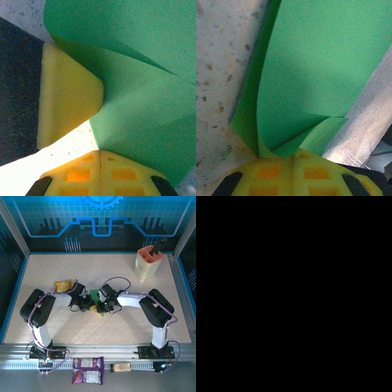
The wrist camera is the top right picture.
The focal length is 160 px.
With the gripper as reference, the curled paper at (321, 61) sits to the right.
